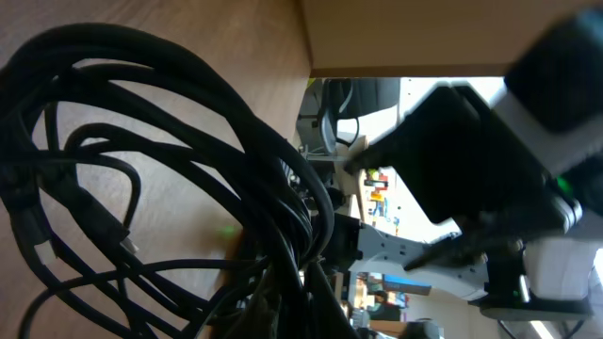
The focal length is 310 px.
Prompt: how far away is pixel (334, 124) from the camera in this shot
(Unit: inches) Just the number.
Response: 93.7

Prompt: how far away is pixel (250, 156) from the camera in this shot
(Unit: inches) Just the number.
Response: 3.2

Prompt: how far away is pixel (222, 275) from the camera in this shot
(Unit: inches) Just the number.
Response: 16.5

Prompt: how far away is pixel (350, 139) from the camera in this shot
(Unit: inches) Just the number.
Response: 100.3

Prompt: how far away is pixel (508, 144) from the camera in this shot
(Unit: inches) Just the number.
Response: 6.1

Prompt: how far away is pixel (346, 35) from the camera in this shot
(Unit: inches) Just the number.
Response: 27.3

